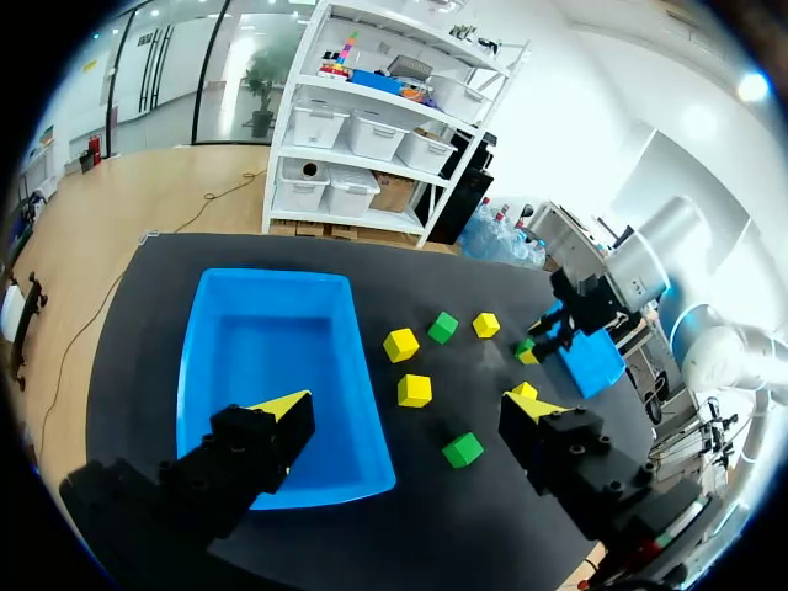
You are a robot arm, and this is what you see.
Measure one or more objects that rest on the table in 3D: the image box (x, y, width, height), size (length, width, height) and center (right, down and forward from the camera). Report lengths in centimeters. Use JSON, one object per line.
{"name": "yellow cube", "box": [398, 374, 34, 34], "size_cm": [3.4, 3.1, 2.8], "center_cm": [2.1, 11.4, 28.8]}
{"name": "yellow cube", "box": [383, 328, 36, 35], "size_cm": [3.5, 3.3, 2.8], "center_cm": [0.7, 6.7, 32.6]}

